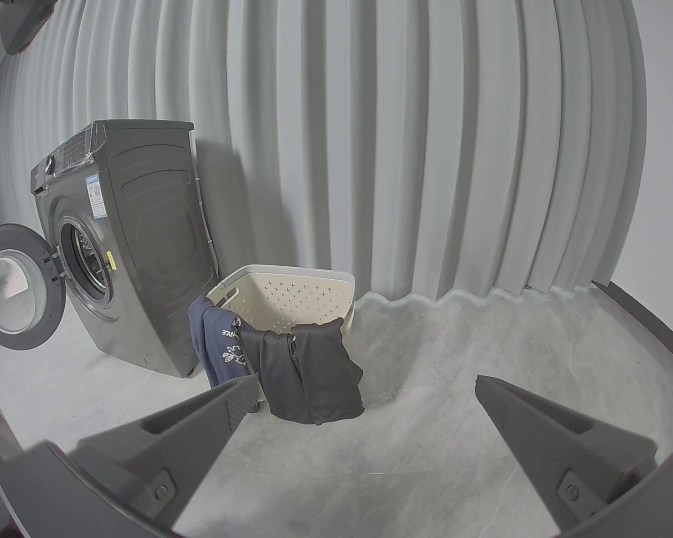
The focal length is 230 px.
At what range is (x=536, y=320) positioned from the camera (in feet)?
2.847

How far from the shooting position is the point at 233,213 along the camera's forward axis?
3.289 feet

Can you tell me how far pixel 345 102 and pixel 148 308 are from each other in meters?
0.932

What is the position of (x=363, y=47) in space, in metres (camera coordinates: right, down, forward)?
(0.078, -0.797, 0.631)

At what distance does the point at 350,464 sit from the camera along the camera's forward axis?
492 millimetres

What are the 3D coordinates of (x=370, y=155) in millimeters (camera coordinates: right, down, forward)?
(128, -448, 849)

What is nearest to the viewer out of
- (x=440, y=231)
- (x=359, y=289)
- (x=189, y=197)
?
(x=189, y=197)

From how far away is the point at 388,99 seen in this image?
0.735 meters

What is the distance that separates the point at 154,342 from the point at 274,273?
46.4 centimetres

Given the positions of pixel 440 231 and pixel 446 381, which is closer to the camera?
pixel 446 381

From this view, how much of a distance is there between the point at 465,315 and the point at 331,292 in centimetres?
68.5

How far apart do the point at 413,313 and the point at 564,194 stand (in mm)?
919

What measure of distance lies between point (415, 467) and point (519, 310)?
3.006ft

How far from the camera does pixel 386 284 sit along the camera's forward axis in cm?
107.5

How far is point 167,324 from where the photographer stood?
2.176 ft

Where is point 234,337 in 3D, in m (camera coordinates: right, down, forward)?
(-0.226, 0.150, 0.490)

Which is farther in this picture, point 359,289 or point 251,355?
point 359,289

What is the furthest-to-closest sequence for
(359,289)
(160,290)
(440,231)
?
(359,289) → (440,231) → (160,290)

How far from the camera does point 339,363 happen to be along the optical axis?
0.461 metres

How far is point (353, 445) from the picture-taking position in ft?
1.764

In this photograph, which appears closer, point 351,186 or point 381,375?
point 381,375

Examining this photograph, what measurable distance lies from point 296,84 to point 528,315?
4.703ft

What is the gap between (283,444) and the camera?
548 millimetres
